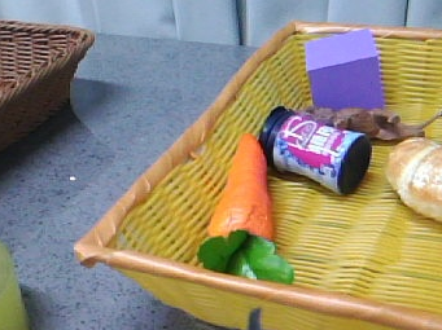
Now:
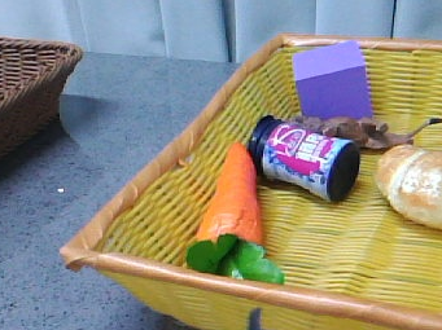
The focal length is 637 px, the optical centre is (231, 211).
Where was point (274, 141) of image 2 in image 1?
[285, 133]
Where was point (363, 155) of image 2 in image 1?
[374, 147]
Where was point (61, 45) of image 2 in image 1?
[72, 30]
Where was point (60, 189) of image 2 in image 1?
[72, 177]
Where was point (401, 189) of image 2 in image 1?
[411, 184]
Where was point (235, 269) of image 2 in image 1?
[245, 265]
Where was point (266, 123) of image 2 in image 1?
[278, 114]
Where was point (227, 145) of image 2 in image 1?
[238, 136]
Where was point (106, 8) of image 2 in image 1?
out of view
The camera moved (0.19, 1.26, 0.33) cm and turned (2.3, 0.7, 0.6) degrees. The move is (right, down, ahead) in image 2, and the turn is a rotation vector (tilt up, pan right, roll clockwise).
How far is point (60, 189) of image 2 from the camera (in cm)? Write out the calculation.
In image 1: (72, 177)
Lens distortion: small
Without the rotation = (72, 177) rotated by (-2.3, -0.7, -0.6) degrees = (64, 204)
Parallax in y = 204 − 189 = 15 px
Pixels from centre = 204 − 211 = -7 px
Depth = (focal length × move down − pixels from centre × move ahead) / parallax = (637 × 1.26 − (-7) × 0.33) / 15 = (802.62 − (-2.31)) / 15 = 804.93 / 15 = 53.7 cm
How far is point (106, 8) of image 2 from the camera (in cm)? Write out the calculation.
In image 1: out of view, so can't triangulate
Estimated depth ≈ 81.8 cm
